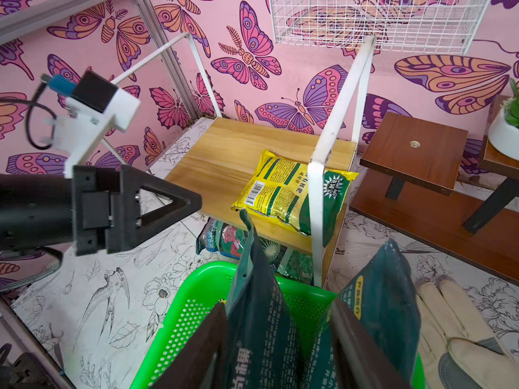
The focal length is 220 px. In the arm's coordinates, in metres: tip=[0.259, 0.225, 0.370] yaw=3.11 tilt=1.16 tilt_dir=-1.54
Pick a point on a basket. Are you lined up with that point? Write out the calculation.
Basket: at (206, 285)
Where the gripper would land if it went straight down: (303, 357)
Gap right in the picture ≈ -0.178 m
Gap up in the picture ≈ 0.108 m
Picture right, in the arm's axes = (cos(yaw), sin(yaw)) = (cos(3.11), sin(3.11)) = (-1.000, 0.032)
Picture up, in the arm's axes = (-sin(yaw), cos(yaw)) = (-0.032, -1.000)
Move = gap right · picture right + gap up · picture up = -0.178 · (-1.000, 0.032) + 0.108 · (-0.032, -1.000) = (0.175, -0.114) m
Goal = tip + move = (0.259, 0.225) + (0.175, -0.114) = (0.434, 0.111) m
Distance to move = √(0.175² + (-0.114)²) = 0.209 m
Lined up (within 0.02 m)? 0.209 ≥ 0.02, so no
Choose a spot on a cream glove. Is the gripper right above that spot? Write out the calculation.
Cream glove: at (465, 361)
Where the gripper would land if it went straight down: (303, 357)
Gap right in the picture ≈ 0.240 m
Gap up in the picture ≈ 0.009 m
Picture right, in the arm's axes = (cos(yaw), sin(yaw)) = (cos(3.11), sin(3.11)) = (-1.000, 0.032)
Picture up, in the arm's axes = (-sin(yaw), cos(yaw)) = (-0.032, -1.000)
Move = gap right · picture right + gap up · picture up = 0.240 · (-1.000, 0.032) + 0.009 · (-0.032, -1.000) = (-0.240, -0.001) m
Goal = tip + move = (0.259, 0.225) + (-0.240, -0.001) = (0.019, 0.224) m
Distance to move = √((-0.240)² + (-0.001)²) = 0.240 m
Lined up (within 0.02 m)? 0.240 ≥ 0.02, so no
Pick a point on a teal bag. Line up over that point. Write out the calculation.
Teal bag: at (262, 357)
Where the gripper would land if it went straight down: (303, 357)
Gap right in the picture ≈ -0.026 m
Gap up in the picture ≈ -0.007 m
Picture right, in the arm's axes = (cos(yaw), sin(yaw)) = (cos(3.11), sin(3.11)) = (-1.000, 0.032)
Picture up, in the arm's axes = (-sin(yaw), cos(yaw)) = (-0.032, -1.000)
Move = gap right · picture right + gap up · picture up = -0.026 · (-1.000, 0.032) + (-0.007) · (-0.032, -1.000) = (0.026, 0.006) m
Goal = tip + move = (0.259, 0.225) + (0.026, 0.006) = (0.285, 0.231) m
Distance to move = √(0.026² + 0.006²) = 0.027 m
Lined up to begin with (within 0.02 m)? 0.027 ≥ 0.02, so no
